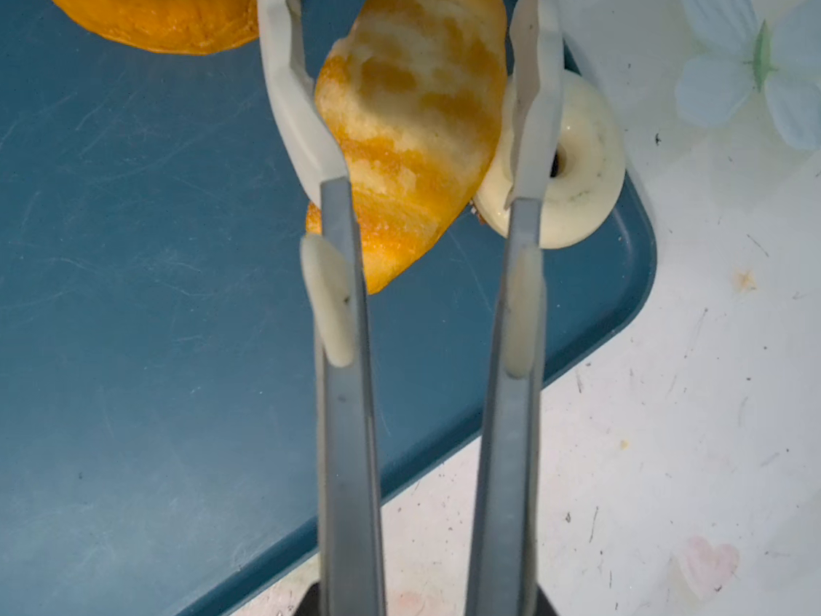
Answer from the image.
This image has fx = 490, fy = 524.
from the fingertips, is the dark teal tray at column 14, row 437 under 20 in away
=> Yes
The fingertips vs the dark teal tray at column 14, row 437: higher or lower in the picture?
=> Lower
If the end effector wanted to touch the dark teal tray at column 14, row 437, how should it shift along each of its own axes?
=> Left 6.6 in / down 1.8 in / forward 4.2 in
